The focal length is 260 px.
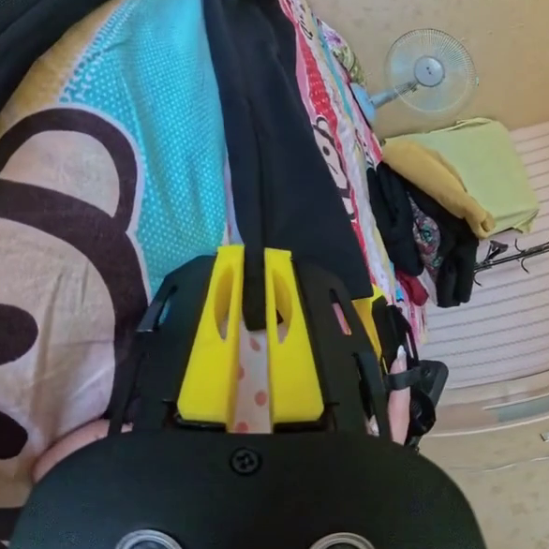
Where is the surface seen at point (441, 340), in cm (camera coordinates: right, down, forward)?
(147.5, 59.6, 205.7)

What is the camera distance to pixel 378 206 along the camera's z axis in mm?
671

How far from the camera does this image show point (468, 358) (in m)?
1.913

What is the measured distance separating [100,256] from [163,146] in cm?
6.9

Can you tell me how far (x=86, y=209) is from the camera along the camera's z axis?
0.289 ft

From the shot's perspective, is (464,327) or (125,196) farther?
(464,327)

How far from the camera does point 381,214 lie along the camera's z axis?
662mm

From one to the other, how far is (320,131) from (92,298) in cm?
47.1

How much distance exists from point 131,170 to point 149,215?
0.077 ft

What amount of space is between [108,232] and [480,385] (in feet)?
8.987

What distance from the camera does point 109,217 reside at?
9.6 centimetres

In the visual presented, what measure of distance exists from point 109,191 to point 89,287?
42 mm

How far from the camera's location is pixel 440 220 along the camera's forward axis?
2.021 feet

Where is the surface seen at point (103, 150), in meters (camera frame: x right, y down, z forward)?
(-0.076, -0.055, 0.095)

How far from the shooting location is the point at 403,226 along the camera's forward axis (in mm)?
645

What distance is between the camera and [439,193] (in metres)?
0.584

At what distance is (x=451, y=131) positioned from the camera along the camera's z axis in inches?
69.56

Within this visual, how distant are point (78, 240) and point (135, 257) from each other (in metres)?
0.026

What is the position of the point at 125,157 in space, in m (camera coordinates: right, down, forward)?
(-0.069, -0.054, 0.104)
